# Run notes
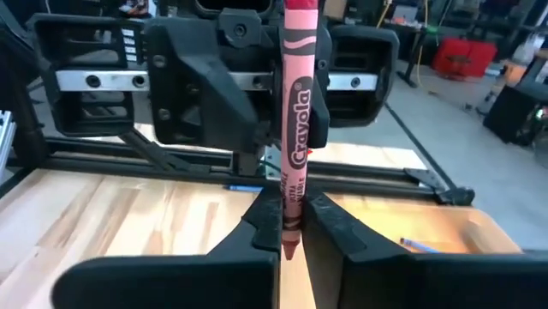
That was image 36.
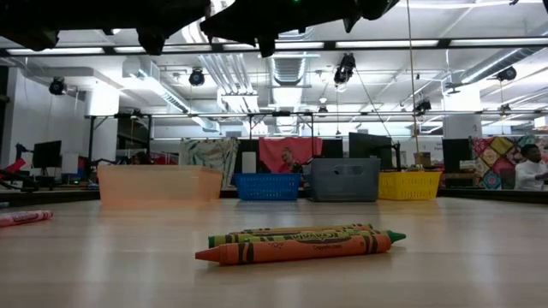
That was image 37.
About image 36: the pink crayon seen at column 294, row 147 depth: 0.090 m
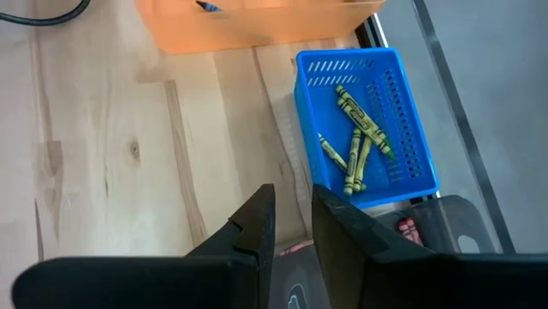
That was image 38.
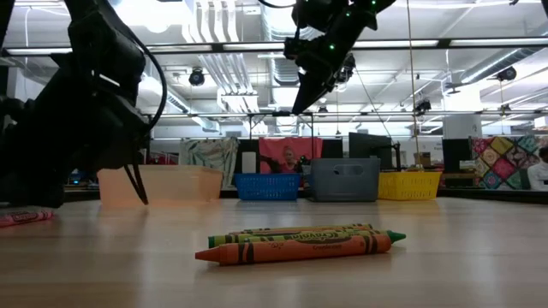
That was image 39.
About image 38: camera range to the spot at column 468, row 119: 1.450 m
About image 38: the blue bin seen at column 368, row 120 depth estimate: 0.307 m
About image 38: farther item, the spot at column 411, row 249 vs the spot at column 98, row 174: The spot at column 98, row 174
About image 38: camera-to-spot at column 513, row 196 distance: 1.393 m
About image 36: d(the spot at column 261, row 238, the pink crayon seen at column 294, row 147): 0.034 m
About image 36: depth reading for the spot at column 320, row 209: 0.083 m
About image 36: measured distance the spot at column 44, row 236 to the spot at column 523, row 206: 2.602 m
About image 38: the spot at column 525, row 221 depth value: 1.375 m
